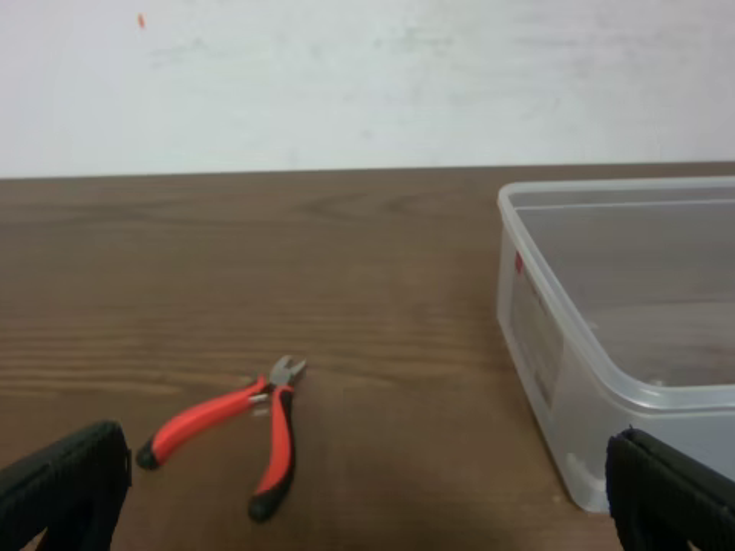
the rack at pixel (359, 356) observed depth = not in the image
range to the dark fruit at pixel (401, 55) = dark fruit not found
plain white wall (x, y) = (368, 77)
